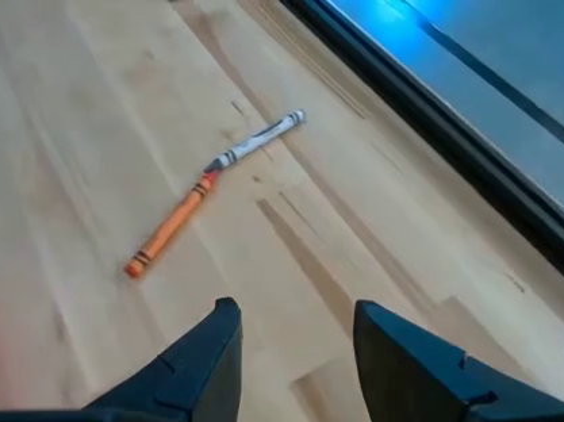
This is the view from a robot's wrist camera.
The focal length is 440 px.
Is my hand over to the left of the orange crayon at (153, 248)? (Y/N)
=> N.
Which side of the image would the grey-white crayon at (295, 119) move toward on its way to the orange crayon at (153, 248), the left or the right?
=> Left.
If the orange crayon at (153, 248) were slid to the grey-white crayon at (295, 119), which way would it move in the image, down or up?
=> Up.
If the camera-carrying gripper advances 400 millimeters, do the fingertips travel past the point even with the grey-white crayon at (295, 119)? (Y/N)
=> Y.
